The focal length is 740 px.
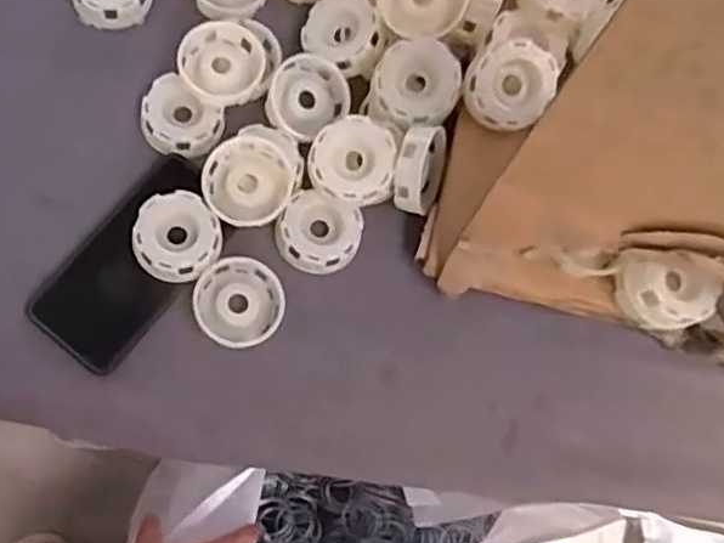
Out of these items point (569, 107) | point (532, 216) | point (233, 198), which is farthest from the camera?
point (233, 198)

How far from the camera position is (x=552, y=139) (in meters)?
0.397

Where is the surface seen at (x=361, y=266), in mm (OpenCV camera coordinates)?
(-3, -3, 537)

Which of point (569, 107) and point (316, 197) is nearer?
point (569, 107)

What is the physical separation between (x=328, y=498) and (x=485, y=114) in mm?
397

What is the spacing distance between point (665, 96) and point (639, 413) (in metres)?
0.276

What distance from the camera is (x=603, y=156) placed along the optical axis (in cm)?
39.9

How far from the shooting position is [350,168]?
535mm

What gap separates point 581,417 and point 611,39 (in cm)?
29.9

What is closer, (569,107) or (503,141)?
(569,107)

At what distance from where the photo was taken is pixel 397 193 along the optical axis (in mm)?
527

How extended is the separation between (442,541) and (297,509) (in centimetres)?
14.2

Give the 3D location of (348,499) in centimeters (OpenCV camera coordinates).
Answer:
(-1.7, 22.3, 71.5)

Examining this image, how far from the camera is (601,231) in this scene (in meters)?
0.455

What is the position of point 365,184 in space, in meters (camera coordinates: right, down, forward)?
(-0.001, -0.059, 0.518)

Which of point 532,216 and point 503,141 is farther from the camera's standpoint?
point 503,141

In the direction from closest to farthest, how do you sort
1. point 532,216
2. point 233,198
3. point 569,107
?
1. point 569,107
2. point 532,216
3. point 233,198

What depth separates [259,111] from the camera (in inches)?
21.33

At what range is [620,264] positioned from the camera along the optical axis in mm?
530

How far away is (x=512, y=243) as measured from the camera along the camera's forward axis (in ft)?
1.607

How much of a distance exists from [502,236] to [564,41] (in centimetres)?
17.1

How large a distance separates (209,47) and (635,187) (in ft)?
1.006

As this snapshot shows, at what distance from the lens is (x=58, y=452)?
1.013 metres
